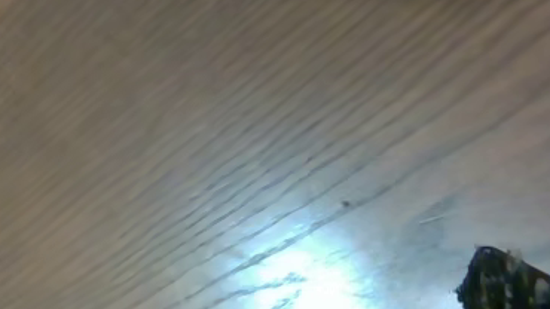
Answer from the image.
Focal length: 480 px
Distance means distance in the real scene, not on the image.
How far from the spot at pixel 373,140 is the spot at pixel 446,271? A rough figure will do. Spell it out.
sixty-seven millimetres

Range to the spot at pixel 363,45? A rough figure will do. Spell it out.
two hundred one millimetres

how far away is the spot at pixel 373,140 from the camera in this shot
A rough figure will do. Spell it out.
two hundred eleven millimetres

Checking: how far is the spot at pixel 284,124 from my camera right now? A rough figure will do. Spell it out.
two hundred ten millimetres

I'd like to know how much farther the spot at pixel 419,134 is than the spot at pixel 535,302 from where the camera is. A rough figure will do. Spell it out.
one hundred twenty-eight millimetres

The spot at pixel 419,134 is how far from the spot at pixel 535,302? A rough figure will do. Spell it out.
one hundred thirty-three millimetres

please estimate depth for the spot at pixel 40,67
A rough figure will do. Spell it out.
two hundred seven millimetres

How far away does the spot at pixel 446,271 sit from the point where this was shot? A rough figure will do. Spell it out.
two hundred twenty-five millimetres

